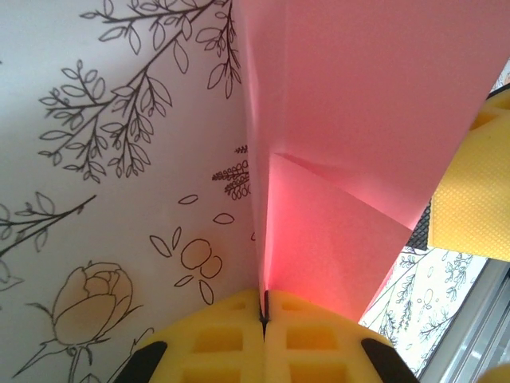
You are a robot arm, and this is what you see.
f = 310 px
Q1. Determine the axial distance between the fingertips and the slim salmon-pink paper plane. [inches] Digits only.
A1. 1.1

Q2. What's the left-right and up-down distance between where the gripper is pointing and the slim salmon-pink paper plane (inches)? Digits only. Use signs: + is left and up.
A2. [-1.1, 2.4]

